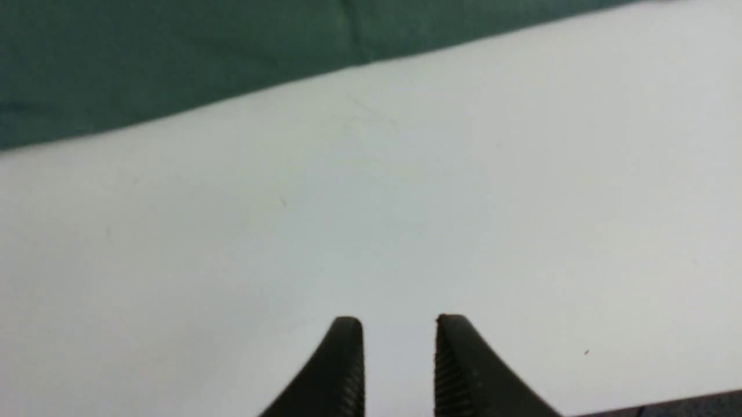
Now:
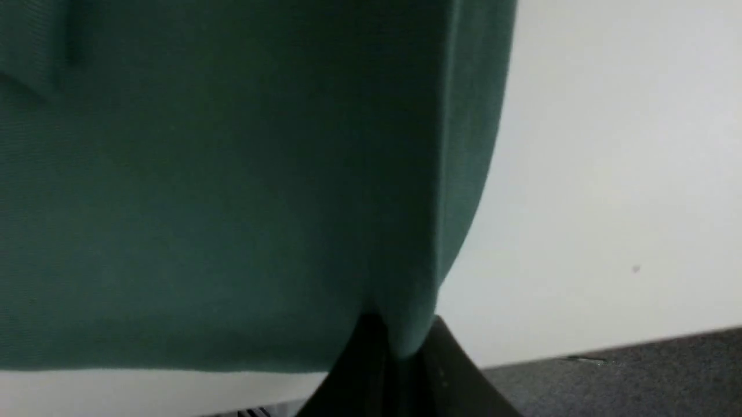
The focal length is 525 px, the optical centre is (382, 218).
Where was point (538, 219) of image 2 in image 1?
[519, 316]
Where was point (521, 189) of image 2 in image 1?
[505, 297]
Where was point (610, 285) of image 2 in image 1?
[577, 363]
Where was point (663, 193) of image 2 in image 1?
[596, 300]
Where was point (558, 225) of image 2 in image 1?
[533, 320]
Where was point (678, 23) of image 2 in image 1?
[578, 205]
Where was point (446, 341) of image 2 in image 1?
on the gripper
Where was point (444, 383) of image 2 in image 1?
on the gripper
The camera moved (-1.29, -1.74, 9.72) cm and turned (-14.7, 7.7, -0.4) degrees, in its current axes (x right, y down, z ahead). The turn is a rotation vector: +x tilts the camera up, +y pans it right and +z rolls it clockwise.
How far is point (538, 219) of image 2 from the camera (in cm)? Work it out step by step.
In image 1: (519, 316)
Lens distortion: small
Corrected for the turn = (519, 316) rotated by (14.7, -7.7, 0.4) degrees = (444, 180)
Parallax in x = 444 - 538 = -94 px
Pixels from centre = 444 - 382 = 62 px
Depth = (focal length * move right - pixels from centre * move ahead) / parallax = (525 * (-1.29) - 62 * 9.72) / (-94) = (-677.25 - 602.64) / (-94) = -1279.89 / (-94) = 13.6 cm
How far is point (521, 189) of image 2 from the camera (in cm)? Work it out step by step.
In image 1: (505, 297)
Lens distortion: small
Corrected for the turn = (505, 297) rotated by (14.7, -7.7, 0.4) degrees = (432, 162)
Parallax in x = 432 - 521 = -89 px
Pixels from centre = 432 - 382 = 50 px
Depth = (focal length * move right - pixels from centre * move ahead) / parallax = (525 * (-1.29) - 50 * 9.72) / (-89) = (-677.25 - 486) / (-89) = -1163.25 / (-89) = 13.1 cm
